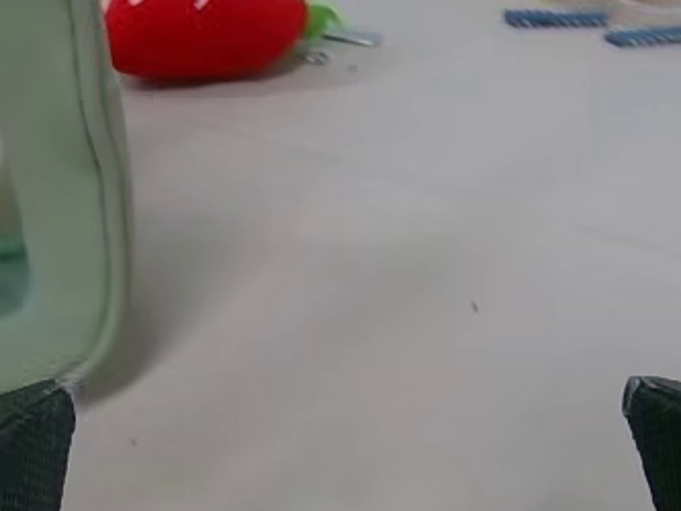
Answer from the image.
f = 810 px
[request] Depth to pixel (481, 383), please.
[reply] 21.2 cm
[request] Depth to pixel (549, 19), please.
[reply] 49.4 cm
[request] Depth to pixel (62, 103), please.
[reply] 16.6 cm
